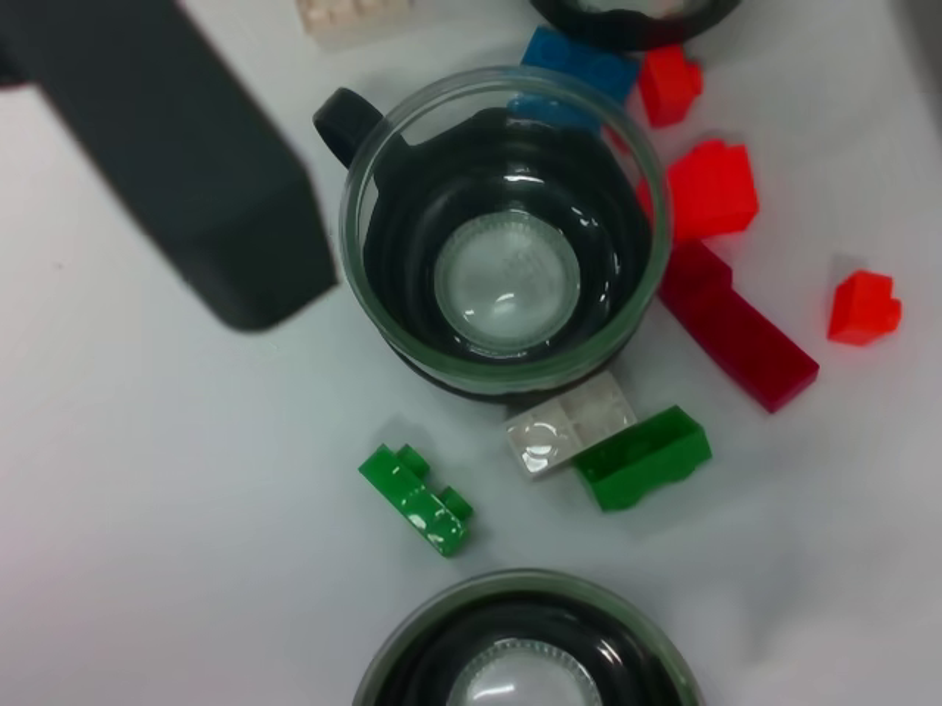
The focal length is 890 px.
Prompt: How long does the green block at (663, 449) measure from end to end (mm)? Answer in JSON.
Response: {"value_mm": 32}

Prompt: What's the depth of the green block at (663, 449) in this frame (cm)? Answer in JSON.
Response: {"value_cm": 22.3}

